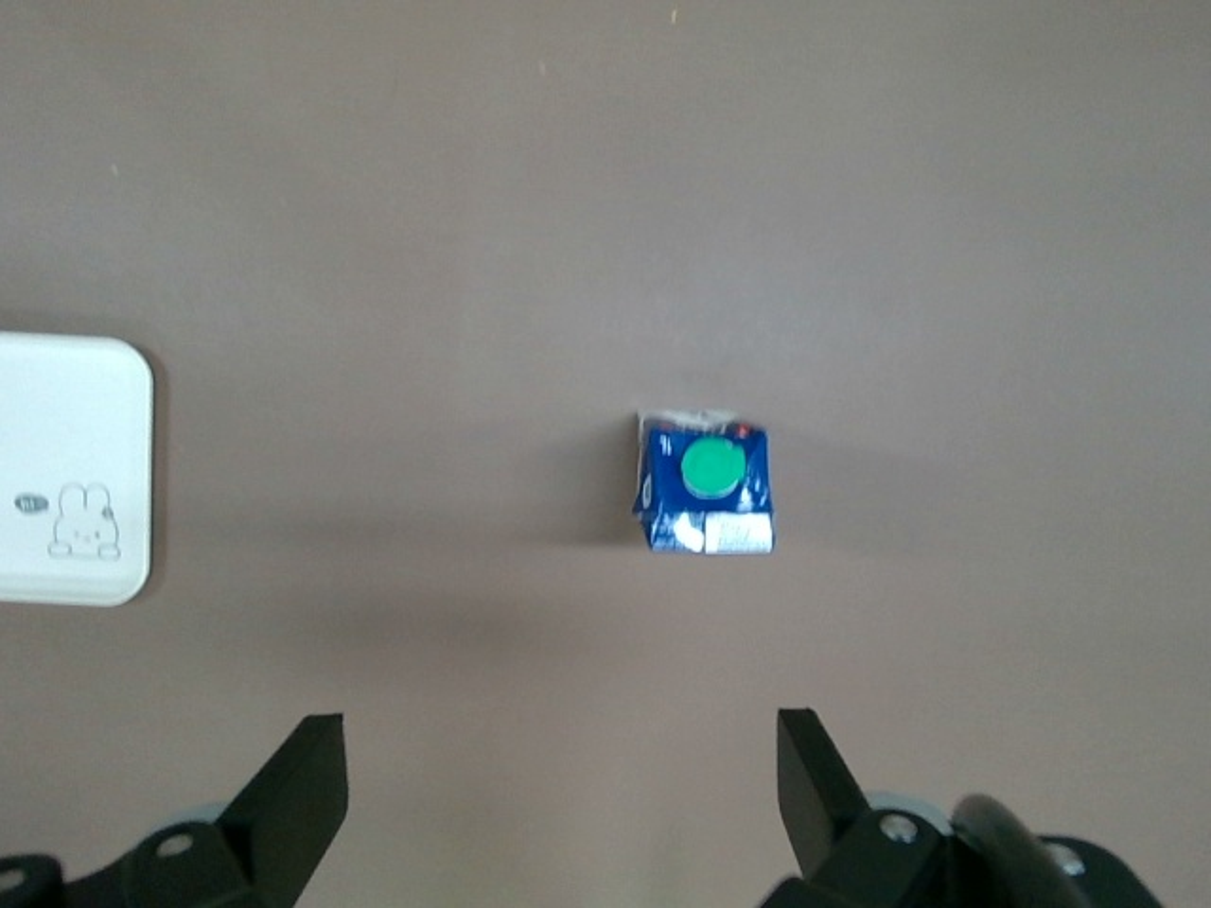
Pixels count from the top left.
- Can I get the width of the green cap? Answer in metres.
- Approx. 0.035 metres
